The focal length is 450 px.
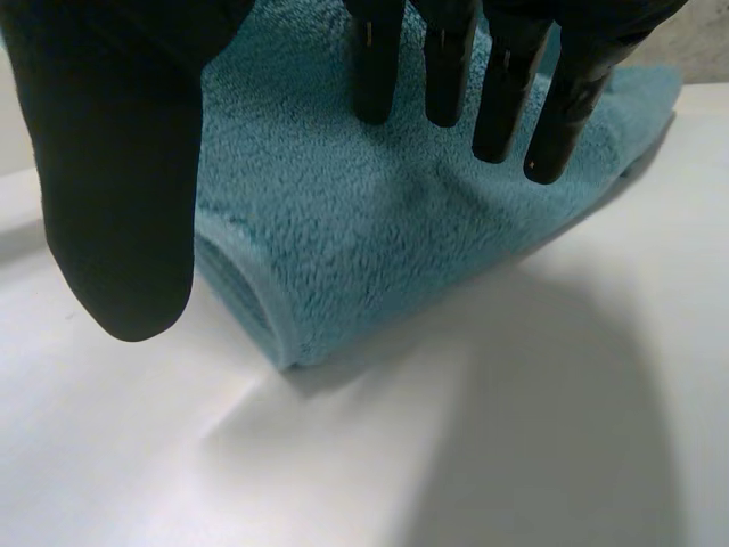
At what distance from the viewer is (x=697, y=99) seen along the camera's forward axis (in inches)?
18.58

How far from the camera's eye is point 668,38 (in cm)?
52.0

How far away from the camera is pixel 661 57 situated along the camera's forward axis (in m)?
0.53

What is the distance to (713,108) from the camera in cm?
44.0
